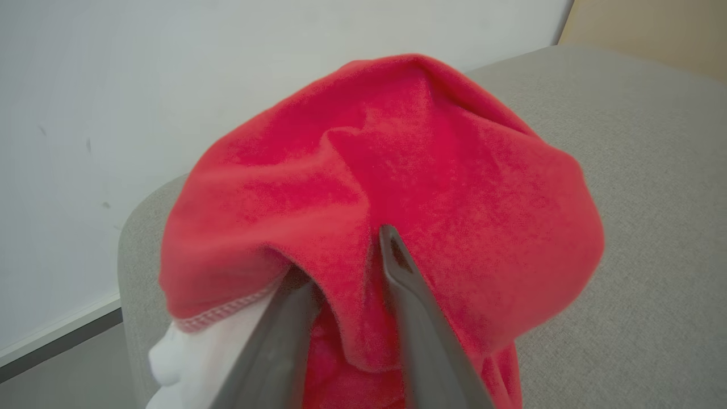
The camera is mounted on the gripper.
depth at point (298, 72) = 0.436 metres
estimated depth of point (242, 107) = 0.423 metres
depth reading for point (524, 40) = 0.665 metres
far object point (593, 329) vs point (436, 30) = Point (436, 30)
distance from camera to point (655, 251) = 0.182 metres
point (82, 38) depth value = 0.281 metres
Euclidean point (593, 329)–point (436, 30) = 0.567 metres
